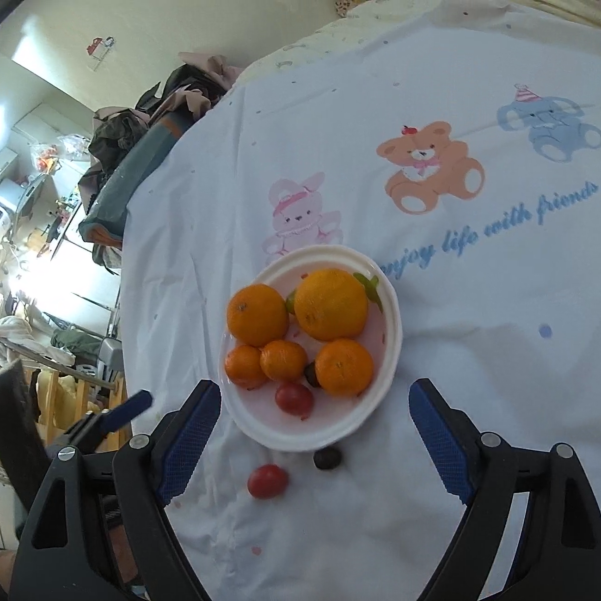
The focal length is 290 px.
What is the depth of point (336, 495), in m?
0.195
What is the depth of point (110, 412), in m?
0.188
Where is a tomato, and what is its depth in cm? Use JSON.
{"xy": [268, 481], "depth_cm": 21.4}
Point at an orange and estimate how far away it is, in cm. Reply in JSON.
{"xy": [257, 318], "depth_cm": 26.1}
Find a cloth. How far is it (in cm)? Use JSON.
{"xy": [545, 289], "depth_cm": 15.6}
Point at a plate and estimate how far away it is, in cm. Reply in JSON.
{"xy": [334, 418], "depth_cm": 22.0}
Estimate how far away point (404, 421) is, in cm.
18.7
